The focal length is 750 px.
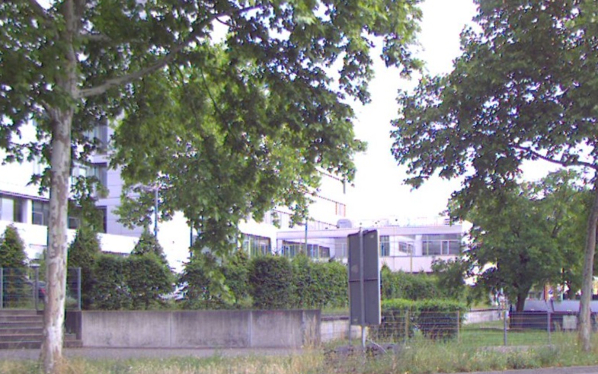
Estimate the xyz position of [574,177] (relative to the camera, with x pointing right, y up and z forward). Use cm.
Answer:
(1480, 41, 4082)

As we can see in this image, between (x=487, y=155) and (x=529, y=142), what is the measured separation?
9.10 feet

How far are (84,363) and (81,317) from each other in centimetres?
961

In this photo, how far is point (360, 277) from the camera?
108 ft

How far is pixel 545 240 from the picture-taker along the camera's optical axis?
41.1m

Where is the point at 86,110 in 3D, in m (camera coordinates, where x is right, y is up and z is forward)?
(-4.43, 1.51, 15.87)

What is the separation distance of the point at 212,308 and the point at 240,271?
1.67 metres

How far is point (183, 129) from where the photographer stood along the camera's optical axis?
18.8 meters

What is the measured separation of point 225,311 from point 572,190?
79.6 ft

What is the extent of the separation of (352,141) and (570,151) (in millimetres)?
10877

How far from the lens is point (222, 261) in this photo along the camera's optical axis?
2540cm

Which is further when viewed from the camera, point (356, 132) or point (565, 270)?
point (565, 270)

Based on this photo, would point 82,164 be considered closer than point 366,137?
No

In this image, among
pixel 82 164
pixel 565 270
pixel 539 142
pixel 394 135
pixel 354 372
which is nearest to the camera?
pixel 354 372

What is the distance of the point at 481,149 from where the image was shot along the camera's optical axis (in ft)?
70.6

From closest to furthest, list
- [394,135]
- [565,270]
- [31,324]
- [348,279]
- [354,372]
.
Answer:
1. [354,372]
2. [394,135]
3. [31,324]
4. [348,279]
5. [565,270]

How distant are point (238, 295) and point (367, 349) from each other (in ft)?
33.3

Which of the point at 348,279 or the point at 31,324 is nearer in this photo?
the point at 31,324

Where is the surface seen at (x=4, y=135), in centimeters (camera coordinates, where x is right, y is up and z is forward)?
(-591, 96, 1525)

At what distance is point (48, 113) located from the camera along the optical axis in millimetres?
16472

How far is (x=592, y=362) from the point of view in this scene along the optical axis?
18.0 metres

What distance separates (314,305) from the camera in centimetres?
2682

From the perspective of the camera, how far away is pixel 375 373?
14.6 metres
